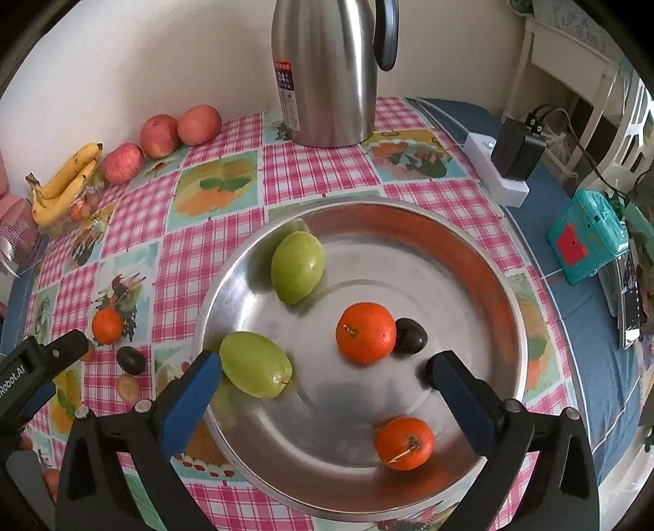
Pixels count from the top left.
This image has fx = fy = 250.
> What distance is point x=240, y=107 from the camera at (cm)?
34.0 centimetres.
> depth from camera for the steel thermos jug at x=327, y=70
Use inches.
7.7 inches.
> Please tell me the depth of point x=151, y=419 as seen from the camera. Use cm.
5.6 centimetres.
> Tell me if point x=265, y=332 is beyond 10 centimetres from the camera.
Yes.
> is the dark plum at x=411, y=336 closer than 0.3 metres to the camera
Yes.
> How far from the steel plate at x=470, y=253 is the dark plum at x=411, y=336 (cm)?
8.4 centimetres.
